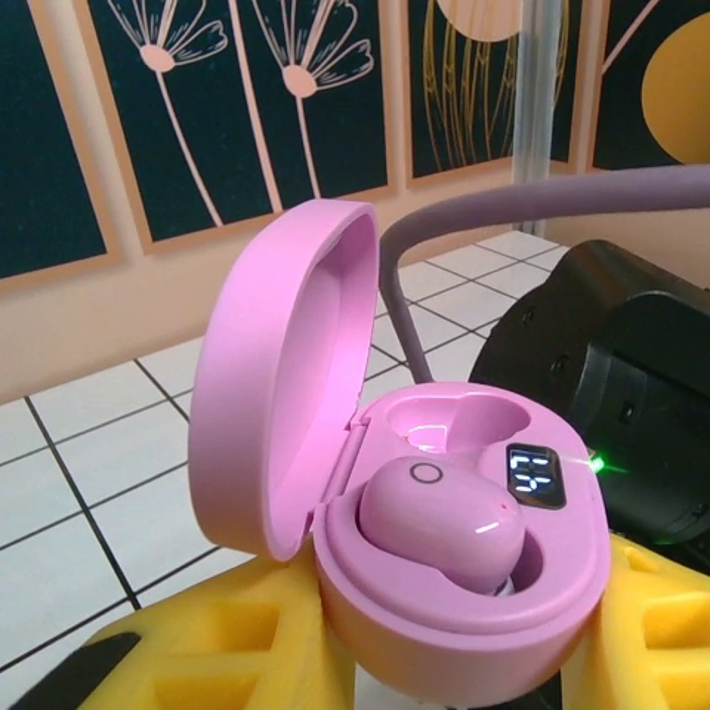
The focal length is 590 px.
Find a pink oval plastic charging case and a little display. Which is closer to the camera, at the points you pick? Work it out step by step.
Pink oval plastic charging case: pixel (274, 385), depth: about 5.4 cm
Little display: pixel (534, 475), depth: about 8.8 cm
Compare the depths: 5.4 < 8.8
Closer to the camera: pink oval plastic charging case
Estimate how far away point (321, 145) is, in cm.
68.1
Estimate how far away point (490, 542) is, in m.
0.069
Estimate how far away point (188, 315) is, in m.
0.643
